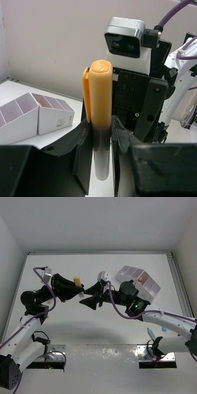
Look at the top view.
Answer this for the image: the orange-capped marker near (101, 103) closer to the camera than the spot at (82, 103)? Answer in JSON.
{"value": true}
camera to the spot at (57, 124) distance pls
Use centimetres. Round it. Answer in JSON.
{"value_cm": 62}
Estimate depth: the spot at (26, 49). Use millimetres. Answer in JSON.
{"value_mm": 867}
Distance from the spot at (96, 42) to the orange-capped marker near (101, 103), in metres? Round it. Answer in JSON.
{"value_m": 0.72}
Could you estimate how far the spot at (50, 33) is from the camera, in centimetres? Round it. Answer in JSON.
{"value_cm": 80}
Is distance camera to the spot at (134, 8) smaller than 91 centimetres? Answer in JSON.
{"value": true}
